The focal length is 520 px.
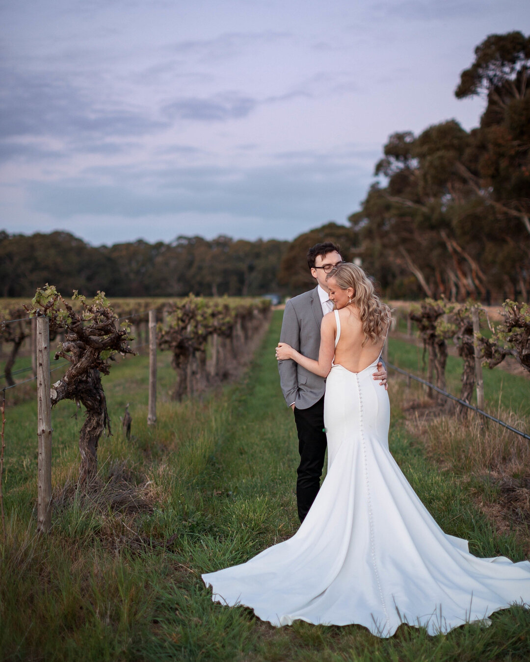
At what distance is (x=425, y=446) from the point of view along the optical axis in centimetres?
632

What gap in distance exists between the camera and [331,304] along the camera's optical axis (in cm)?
388

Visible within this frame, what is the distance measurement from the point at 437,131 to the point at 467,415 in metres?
24.8

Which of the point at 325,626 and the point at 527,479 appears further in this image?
the point at 527,479

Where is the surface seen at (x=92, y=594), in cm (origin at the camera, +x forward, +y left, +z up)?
(297, 99, -151)

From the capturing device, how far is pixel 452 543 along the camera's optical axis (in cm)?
344

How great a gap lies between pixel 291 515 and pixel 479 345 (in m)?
3.25

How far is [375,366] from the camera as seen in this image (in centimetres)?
357

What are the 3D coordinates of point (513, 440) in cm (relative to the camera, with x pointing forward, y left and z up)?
(540, -258, -114)

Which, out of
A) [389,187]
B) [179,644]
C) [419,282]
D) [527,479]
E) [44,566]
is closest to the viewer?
[179,644]

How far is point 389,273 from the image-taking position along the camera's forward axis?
173 feet

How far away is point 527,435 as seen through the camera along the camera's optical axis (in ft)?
16.0

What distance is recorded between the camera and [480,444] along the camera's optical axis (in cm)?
543

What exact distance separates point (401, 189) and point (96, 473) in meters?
36.5

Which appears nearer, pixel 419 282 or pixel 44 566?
pixel 44 566

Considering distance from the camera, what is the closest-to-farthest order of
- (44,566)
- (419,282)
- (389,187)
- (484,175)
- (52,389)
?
1. (44,566)
2. (52,389)
3. (484,175)
4. (389,187)
5. (419,282)

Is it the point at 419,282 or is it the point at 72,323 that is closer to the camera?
the point at 72,323

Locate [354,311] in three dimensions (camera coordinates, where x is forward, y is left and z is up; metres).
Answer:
(3.40, -0.59, 0.13)

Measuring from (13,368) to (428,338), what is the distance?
13016 mm

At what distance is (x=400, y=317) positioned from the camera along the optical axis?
28.8 meters

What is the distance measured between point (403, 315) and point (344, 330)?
25793 mm

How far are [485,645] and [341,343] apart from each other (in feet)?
6.00

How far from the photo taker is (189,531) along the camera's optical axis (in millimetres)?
4020
